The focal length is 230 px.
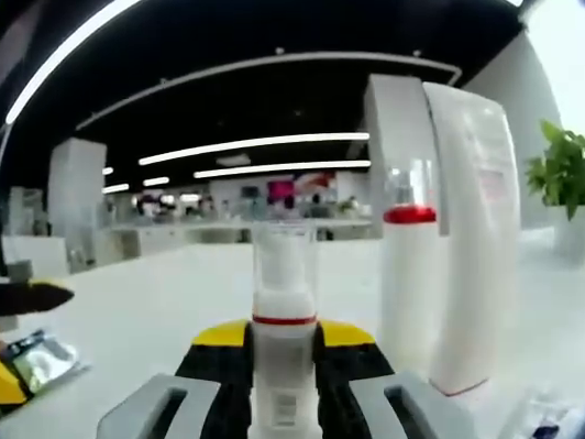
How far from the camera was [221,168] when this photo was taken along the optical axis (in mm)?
4604

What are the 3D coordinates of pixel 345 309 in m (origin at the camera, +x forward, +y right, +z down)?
(0.296, 0.073, 0.123)

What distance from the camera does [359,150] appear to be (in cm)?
459.4

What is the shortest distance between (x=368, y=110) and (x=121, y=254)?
13.162ft

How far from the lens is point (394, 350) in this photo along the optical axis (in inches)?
6.21

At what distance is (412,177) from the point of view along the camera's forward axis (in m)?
0.16

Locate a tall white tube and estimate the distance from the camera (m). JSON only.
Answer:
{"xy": [474, 244], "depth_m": 0.078}

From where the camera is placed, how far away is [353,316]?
273 millimetres

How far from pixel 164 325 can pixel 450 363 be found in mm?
297

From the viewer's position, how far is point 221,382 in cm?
5.8

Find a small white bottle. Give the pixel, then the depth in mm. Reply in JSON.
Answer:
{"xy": [284, 288], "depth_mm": 94}

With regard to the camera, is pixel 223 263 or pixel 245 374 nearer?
pixel 245 374

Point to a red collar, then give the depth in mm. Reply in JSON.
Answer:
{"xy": [410, 215], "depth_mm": 155}

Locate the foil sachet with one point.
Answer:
(40, 360)

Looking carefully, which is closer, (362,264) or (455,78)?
(362,264)

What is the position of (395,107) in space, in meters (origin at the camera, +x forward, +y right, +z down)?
(2.354, 1.228, -1.329)

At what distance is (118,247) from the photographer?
8.863 feet

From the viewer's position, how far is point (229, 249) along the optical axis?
2.926 feet

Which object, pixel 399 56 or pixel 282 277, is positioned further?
pixel 399 56

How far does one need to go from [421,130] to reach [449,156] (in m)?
2.85

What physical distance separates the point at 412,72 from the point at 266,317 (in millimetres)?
3231
